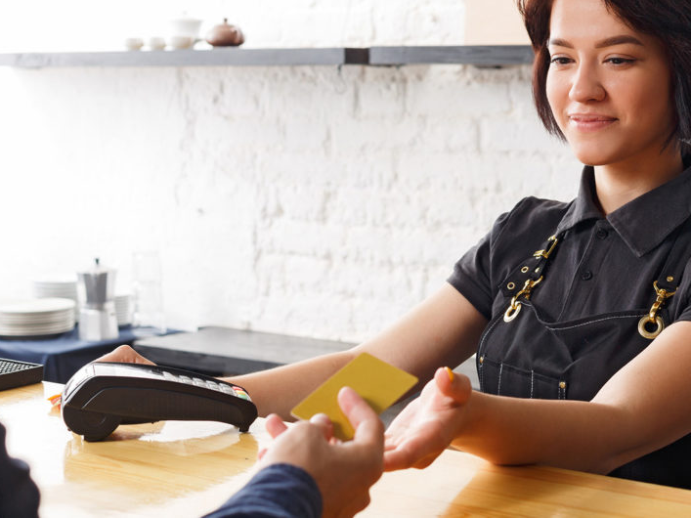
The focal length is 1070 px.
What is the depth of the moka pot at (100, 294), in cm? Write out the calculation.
Edges: (95, 258), (100, 341)
Actual span ≈ 27.0 cm
Span in pixels = sqrt((100 - 95)^2 + (341 - 258)^2) = 83 px
Distance = focal length * actual span / span in pixels = 1070 * 27.0 / 83 = 348.1 cm
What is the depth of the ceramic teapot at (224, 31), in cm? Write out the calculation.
Edges: (204, 35), (245, 35)
Actual span ≈ 13.0 cm
Span in pixels = 245 - 204 = 41 px
Distance = focal length * actual span / span in pixels = 1070 * 13.0 / 41 = 339.3 cm
